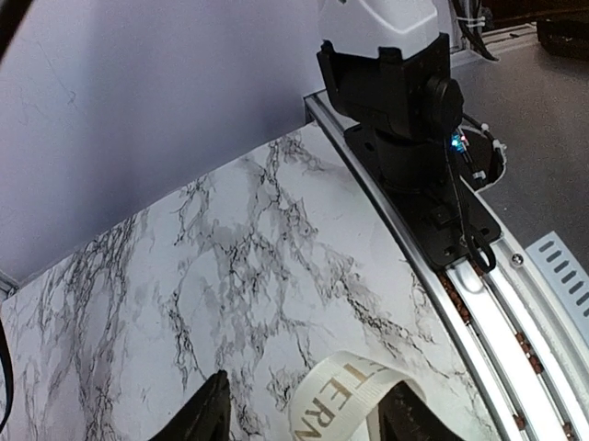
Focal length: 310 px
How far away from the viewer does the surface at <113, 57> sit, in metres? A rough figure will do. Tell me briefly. The range from the camera to the surface at <113, 57> is 0.30 m.
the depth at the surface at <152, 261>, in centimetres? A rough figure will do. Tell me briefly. From the viewpoint of this photo, the surface at <152, 261> is 33 cm away.
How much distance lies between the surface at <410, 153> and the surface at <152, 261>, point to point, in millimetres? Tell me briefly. Measured point to point, the surface at <410, 153> and the surface at <152, 261> are 293 mm apart.
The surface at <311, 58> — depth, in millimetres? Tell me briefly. The range from the camera to the surface at <311, 58> is 387 mm.
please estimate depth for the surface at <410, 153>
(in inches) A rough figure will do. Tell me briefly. The surface at <410, 153> is at a depth of 9 in.
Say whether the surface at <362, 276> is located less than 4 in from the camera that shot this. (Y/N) N
